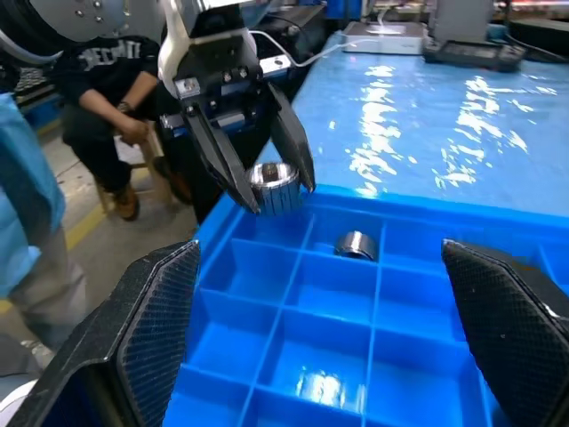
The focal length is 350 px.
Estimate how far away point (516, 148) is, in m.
0.422
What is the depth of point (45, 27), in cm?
24.6
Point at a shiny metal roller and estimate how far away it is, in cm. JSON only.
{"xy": [276, 181], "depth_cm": 20.3}
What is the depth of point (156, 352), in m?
0.071
